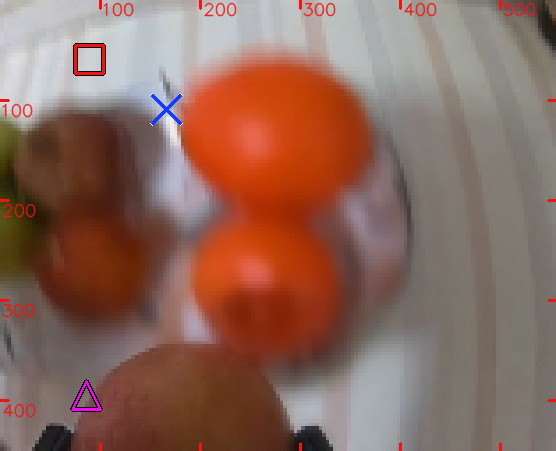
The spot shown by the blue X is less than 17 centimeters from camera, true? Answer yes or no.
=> No.
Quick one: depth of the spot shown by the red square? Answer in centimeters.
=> 27.6 centimeters.
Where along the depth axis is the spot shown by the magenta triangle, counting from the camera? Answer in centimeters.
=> 19.7 centimeters.
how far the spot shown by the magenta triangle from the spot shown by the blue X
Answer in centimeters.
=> 16.8 centimeters.
